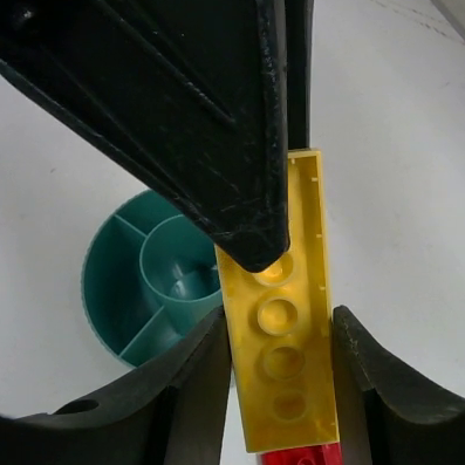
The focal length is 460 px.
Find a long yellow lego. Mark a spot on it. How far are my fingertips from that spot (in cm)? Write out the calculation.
Where the fingertips would meet: at (283, 317), depth ≈ 14.9 cm
Long yellow lego: at (278, 307), depth ≈ 13.8 cm
Ahead = object depth − fingertip depth = 13.8 − 14.9 = -1.1 cm
Right of the fingertips ≈ -0.1 cm
Down from the fingertips ≈ -0.4 cm
Distance = √(ahead² + right² + down²) = √((-1.1)² + (-0.1)² + (-0.4)²) = 1.2 cm
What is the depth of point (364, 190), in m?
0.467
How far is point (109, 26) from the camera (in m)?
0.086
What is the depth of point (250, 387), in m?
0.144
